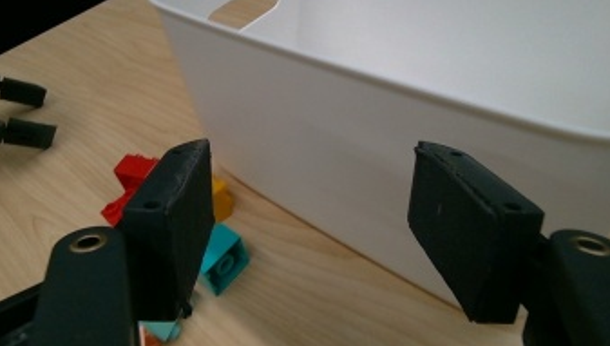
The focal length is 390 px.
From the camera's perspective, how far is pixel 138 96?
0.402 m

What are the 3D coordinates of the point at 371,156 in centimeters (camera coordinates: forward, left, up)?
(17.4, -2.9, 0.7)

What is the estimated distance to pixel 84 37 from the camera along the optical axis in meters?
0.511

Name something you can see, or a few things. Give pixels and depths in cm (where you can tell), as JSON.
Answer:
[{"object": "orange brick", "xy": [221, 200], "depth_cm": 27.4}, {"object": "teal brick", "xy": [223, 258], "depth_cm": 24.0}, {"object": "red brick", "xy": [134, 176]}, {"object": "bin wall", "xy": [368, 138], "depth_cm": 16.6}]

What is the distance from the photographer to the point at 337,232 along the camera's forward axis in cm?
24.6

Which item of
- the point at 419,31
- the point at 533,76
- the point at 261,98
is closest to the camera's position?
the point at 261,98

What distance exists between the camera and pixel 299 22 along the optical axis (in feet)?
1.132

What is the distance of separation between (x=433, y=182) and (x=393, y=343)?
0.158 m

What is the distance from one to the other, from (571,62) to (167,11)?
251 millimetres

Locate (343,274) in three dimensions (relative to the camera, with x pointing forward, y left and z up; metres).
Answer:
(0.251, -0.023, -0.063)

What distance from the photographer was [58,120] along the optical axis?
1.276ft

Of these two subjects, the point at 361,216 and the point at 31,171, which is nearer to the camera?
the point at 361,216

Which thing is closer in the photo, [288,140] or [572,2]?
[288,140]

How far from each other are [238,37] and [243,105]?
0.048 m

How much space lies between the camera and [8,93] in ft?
1.249

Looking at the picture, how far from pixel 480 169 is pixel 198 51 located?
16.3 cm

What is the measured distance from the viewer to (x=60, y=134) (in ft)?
1.224

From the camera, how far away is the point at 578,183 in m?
0.126
